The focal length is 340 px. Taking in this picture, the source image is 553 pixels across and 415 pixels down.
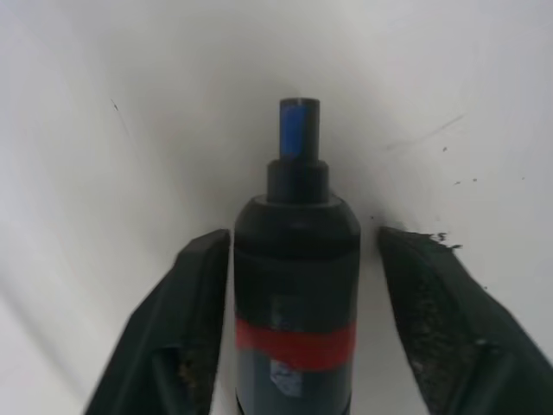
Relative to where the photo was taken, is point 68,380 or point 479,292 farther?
point 68,380

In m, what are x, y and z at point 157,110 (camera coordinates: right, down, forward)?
(-0.038, -0.031, 0.107)

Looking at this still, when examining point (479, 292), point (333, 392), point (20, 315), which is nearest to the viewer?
point (479, 292)

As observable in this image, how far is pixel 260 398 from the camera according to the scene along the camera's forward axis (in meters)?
0.090

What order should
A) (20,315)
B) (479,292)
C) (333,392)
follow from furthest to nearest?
(20,315)
(333,392)
(479,292)

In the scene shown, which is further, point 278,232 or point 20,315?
point 20,315

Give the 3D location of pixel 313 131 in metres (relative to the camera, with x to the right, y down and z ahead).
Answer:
(0.009, -0.021, 0.091)

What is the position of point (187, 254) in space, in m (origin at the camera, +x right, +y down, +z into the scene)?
(-0.022, 0.011, 0.083)

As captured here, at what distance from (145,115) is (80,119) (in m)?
0.024

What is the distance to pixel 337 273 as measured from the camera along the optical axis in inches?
3.32

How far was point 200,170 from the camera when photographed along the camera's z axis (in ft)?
0.352

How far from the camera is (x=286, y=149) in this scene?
9.0 centimetres

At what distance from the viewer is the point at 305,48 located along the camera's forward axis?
0.096 meters

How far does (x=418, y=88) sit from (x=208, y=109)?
62 millimetres

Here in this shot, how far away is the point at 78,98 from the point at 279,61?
0.068 metres

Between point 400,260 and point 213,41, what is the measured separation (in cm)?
8.2

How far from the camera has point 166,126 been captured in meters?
0.107

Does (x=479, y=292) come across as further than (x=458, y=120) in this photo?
No

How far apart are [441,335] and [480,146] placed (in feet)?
0.192

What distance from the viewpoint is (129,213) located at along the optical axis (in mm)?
116

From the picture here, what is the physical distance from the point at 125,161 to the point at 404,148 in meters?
0.089

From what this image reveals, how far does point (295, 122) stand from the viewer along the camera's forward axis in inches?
3.50

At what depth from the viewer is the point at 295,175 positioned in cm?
8.8
